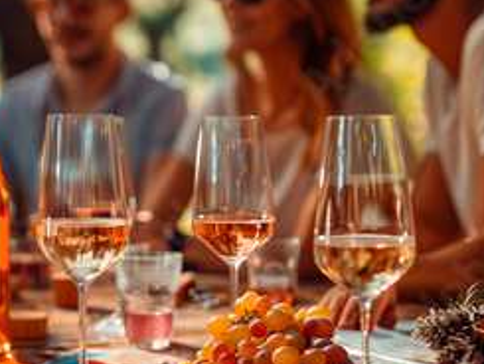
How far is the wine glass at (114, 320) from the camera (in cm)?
161.9
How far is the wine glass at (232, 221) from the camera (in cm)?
123.6
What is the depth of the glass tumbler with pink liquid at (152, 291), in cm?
148.9
